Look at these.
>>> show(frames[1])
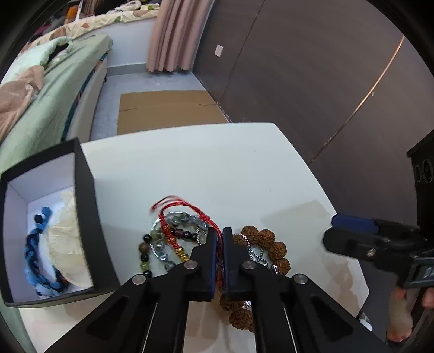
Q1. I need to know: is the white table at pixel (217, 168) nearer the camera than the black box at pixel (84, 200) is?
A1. no

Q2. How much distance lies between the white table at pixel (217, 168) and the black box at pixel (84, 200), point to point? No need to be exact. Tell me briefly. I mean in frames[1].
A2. Looks like 14 centimeters.

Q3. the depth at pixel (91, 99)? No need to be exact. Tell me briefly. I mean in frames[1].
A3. Maybe 55 centimeters.

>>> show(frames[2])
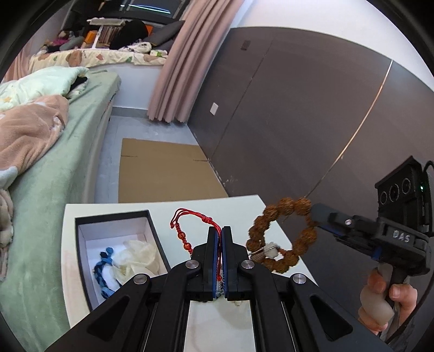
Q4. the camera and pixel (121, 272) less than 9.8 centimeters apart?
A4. no

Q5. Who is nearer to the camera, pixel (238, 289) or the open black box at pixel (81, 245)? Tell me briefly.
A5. Pixel (238, 289) is nearer.

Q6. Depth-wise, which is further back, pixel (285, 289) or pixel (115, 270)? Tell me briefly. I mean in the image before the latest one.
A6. I think pixel (115, 270).

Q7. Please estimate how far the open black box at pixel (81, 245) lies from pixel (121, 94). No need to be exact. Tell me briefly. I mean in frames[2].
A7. Somewhere around 159 centimeters.

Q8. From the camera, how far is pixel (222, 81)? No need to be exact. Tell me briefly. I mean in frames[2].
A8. Looks like 116 centimeters.

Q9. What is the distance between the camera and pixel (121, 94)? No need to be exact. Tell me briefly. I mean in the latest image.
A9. Estimated at 119 centimeters.

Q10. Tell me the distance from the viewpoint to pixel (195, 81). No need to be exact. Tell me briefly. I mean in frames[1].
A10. It's 124 centimeters away.

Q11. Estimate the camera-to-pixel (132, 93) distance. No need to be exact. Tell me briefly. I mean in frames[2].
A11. Roughly 124 centimeters.

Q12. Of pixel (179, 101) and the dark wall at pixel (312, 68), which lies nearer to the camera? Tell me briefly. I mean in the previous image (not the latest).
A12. The dark wall at pixel (312, 68) is nearer.

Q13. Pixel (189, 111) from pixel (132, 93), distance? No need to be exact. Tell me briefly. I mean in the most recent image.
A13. It's about 62 centimeters.

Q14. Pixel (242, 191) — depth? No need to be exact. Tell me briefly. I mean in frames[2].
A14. The camera is 100 centimeters from pixel (242, 191).

